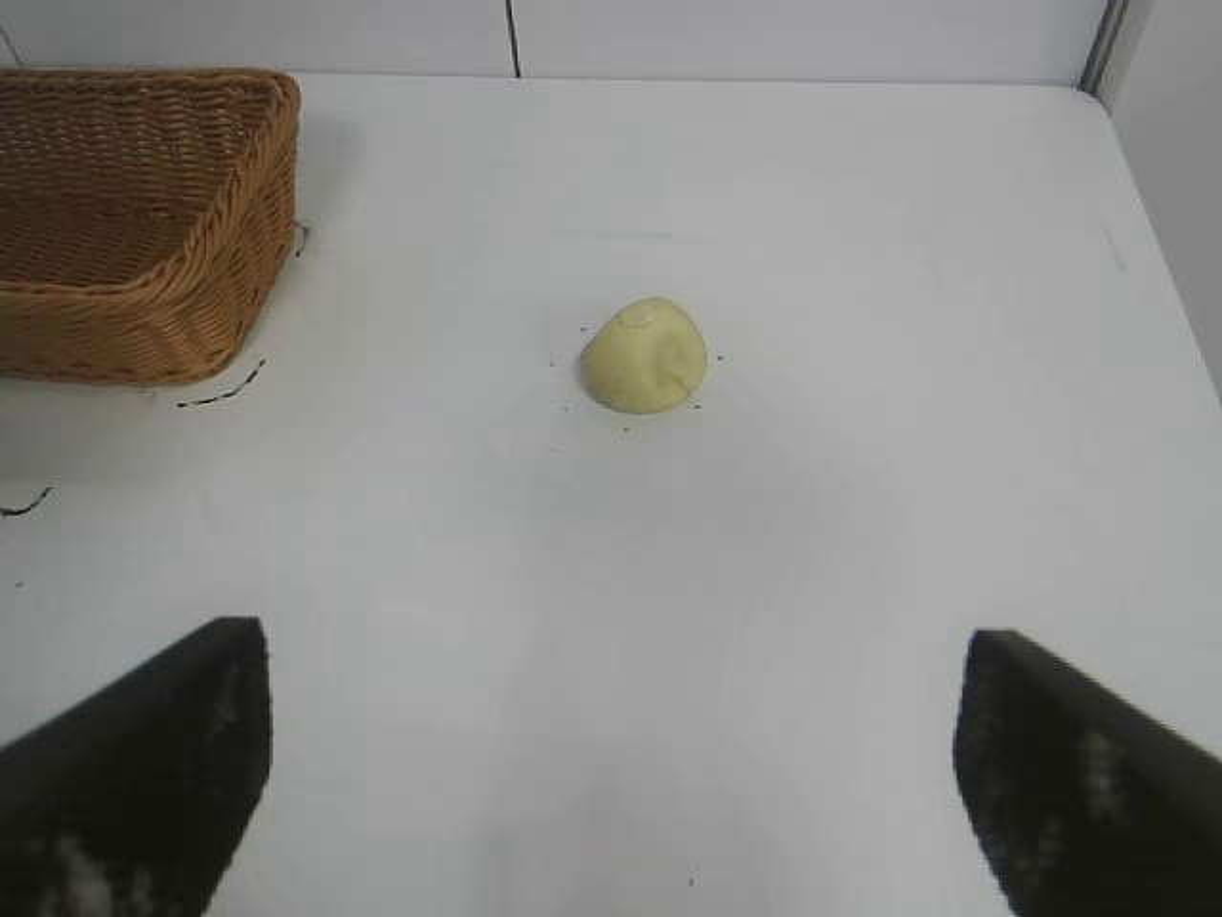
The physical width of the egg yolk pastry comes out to 5.9 cm.
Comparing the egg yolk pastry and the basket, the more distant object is the basket.
